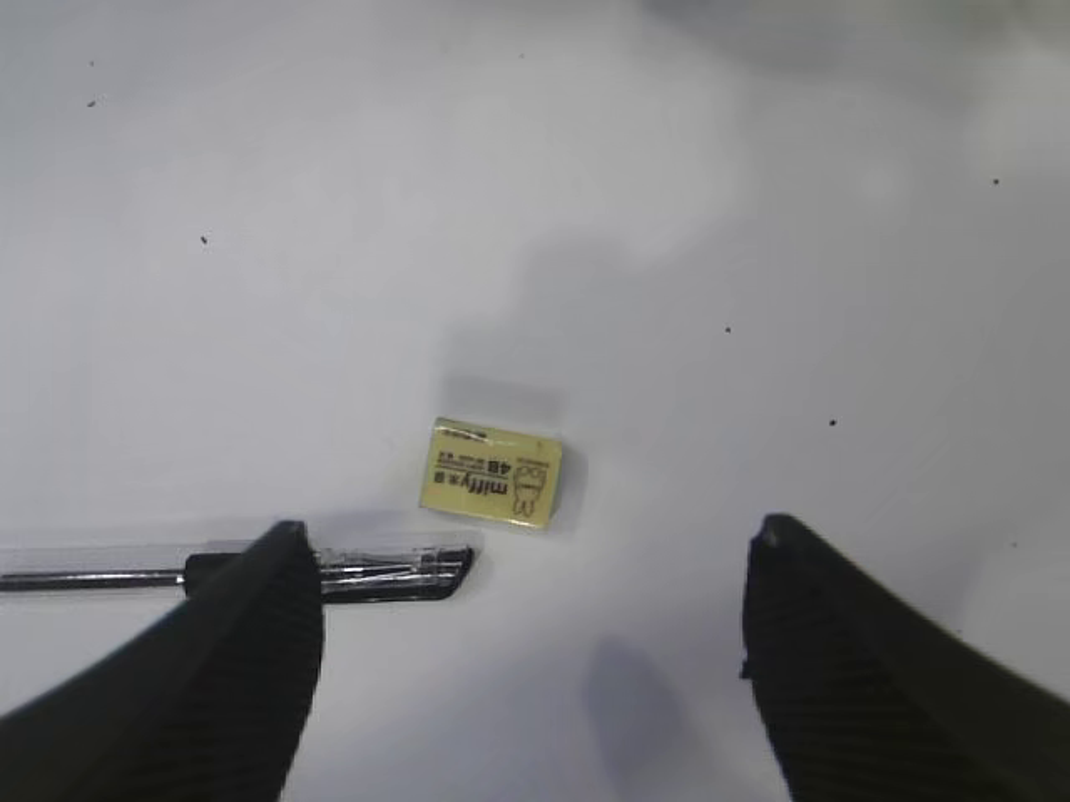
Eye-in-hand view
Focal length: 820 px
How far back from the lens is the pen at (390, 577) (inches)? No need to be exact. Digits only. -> 8
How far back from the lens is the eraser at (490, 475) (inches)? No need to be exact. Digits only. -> 8
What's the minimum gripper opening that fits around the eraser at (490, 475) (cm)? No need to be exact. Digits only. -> 2
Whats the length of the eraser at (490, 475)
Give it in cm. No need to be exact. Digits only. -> 3
